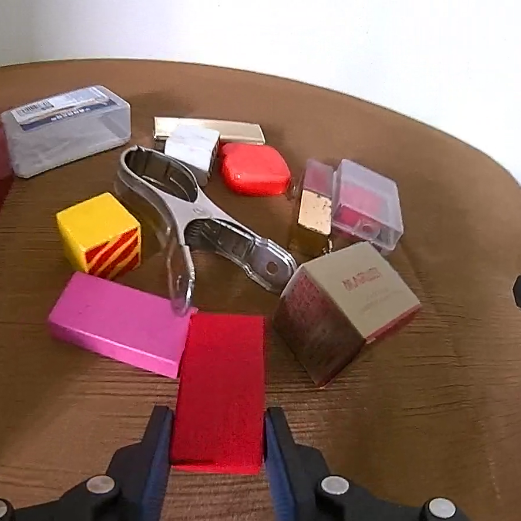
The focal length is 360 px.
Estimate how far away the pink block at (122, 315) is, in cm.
15.1
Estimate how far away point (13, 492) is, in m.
0.11
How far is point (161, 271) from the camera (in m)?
0.18
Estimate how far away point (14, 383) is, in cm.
13.1
